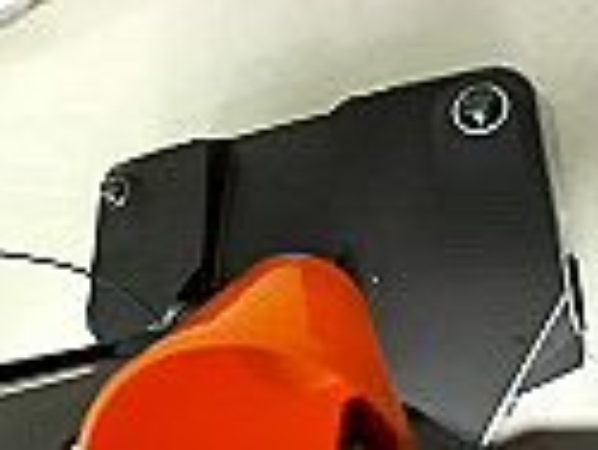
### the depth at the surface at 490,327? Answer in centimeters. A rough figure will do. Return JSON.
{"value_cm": 40}

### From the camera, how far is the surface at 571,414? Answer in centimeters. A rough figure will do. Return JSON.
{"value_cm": 60}

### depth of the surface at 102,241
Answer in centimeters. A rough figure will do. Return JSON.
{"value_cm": 70}

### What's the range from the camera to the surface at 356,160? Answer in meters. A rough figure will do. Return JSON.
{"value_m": 0.50}

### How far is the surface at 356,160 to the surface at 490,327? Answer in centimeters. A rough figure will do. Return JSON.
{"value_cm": 23}

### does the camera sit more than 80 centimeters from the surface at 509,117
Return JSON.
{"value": false}

